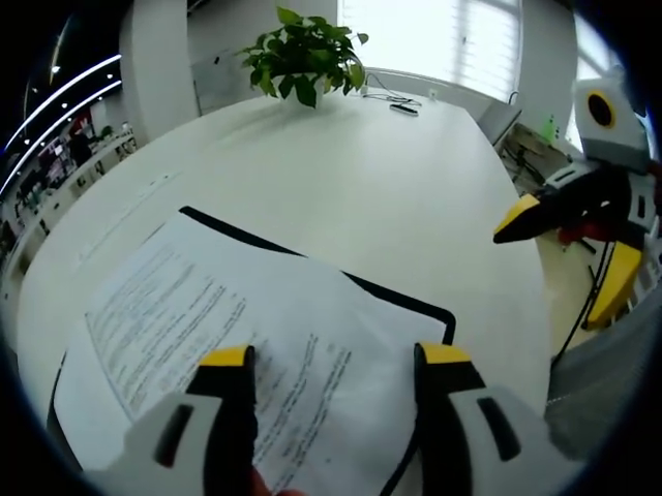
**Question:** How far is point (187,342) from me, looking through this camera? (Unit: centimeters)
**Answer:** 11.5 cm

**Question:** Is distance camera to point (491,268) smaller than 9.7 cm? Write 1 for yes and 0 for no.
**Answer:** 0

**Question:** Is point (311,380) nearer the camera than point (211,133), or is it the reverse?
**Answer:** point (311,380)

**Question:** Point (240,289) is how far from the camera? (Unit: centimeters)
**Answer:** 14.8 cm

**Question:** Need to know the nearer one: point (371,274) or point (333,361).
**Answer:** point (333,361)

**Question:** In three-dimensional space, how far apart are point (187,342) and point (491,268)? (Unit: centimeters)
**Answer:** 26.6 cm

